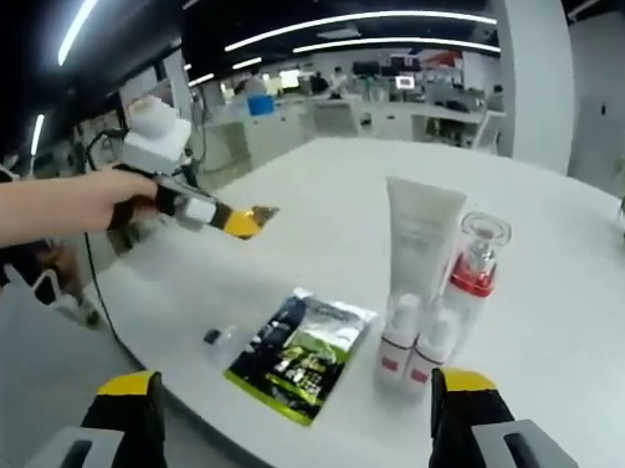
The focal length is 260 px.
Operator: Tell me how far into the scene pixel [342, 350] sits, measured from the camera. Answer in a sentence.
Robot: The camera is separated from pixel [342, 350] by 270 millimeters.
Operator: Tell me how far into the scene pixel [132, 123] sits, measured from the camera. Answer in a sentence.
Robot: The camera is separated from pixel [132, 123] by 201 millimeters.
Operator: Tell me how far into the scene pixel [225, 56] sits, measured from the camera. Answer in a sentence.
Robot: The camera is separated from pixel [225, 56] by 4173 millimeters.
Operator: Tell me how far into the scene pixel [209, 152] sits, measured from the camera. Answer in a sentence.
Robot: The camera is separated from pixel [209, 152] by 3449 millimeters.
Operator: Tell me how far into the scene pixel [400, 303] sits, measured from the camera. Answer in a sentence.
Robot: The camera is separated from pixel [400, 303] by 172 millimeters.
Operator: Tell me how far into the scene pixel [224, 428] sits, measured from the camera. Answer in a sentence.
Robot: The camera is separated from pixel [224, 428] by 199 millimeters.
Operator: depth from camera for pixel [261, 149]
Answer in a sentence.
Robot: In this image, the depth of pixel [261, 149] is roughly 2951 millimeters.
